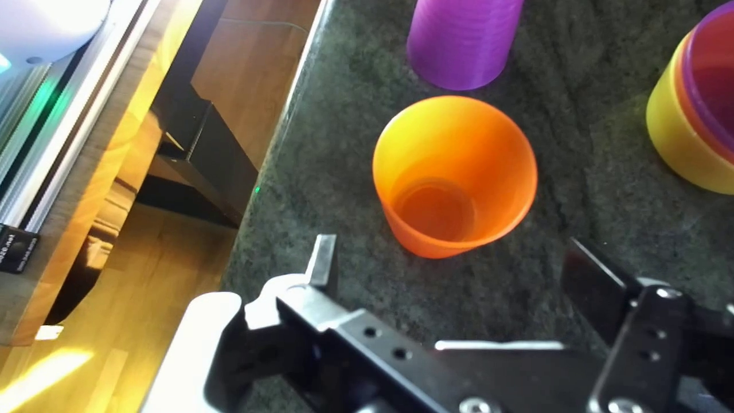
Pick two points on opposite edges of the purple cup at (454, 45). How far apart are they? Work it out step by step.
Real size ≈ 7.4 cm
Opposite edges: (406, 45), (511, 45)
Size in the image = 511 - 406 = 105 px
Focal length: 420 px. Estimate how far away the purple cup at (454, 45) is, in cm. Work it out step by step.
Distance = focal length · real size / size in the image = 420 · 7.4 / 105 = 29.6 cm
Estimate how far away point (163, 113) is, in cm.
50.9
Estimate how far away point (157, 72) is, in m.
0.465
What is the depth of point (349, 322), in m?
0.095
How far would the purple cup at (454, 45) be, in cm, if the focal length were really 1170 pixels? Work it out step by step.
Distance = focal length · real size / size in the image = 1170 · 7.4 / 105 = 82.5 cm
